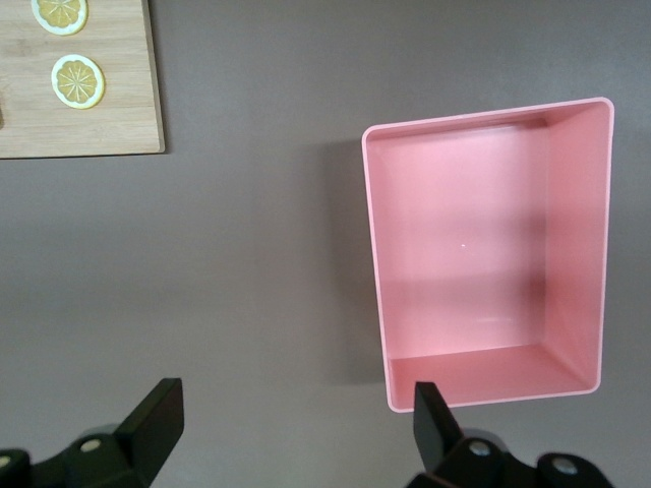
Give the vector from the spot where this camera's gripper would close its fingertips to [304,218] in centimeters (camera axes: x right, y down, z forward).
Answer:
(-1.9, -9.5, 34.2)

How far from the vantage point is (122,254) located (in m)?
0.519

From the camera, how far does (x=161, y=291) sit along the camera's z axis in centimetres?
53.0

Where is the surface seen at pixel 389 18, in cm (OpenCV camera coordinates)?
(7.0, -26.1, 45.0)

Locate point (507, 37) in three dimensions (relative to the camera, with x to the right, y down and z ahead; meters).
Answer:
(0.208, -0.242, 0.453)

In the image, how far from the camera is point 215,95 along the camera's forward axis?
47.1 cm

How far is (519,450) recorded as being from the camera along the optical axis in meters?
0.584

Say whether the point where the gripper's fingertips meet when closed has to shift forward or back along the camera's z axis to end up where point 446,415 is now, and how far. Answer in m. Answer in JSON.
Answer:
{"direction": "back", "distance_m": 0.042}

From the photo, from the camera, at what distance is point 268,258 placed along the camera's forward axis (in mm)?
519

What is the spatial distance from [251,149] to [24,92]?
0.269 meters

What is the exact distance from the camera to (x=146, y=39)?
1.457ft

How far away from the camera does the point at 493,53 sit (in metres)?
0.457

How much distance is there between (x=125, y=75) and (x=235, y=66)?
0.126 meters

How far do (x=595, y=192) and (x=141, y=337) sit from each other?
58.8 centimetres

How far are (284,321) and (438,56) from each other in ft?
1.267

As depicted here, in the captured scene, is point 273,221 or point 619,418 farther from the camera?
point 619,418

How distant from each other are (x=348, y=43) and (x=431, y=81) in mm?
108

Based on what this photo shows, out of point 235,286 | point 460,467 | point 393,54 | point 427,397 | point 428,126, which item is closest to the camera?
point 460,467

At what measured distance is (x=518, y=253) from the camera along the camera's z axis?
20.19 inches

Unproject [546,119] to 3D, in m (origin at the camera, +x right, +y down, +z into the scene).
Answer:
(0.263, -0.152, 0.470)

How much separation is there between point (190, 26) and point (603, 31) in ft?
1.566

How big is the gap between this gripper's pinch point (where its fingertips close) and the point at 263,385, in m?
0.431

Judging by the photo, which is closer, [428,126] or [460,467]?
[460,467]

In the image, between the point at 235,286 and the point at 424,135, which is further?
the point at 235,286

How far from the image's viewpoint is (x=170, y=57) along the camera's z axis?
462 mm

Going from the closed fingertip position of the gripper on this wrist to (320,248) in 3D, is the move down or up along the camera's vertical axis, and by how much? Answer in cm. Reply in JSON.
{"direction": "up", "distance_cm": 5.6}

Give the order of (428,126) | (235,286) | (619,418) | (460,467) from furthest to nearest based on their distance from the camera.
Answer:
(619,418) → (235,286) → (428,126) → (460,467)
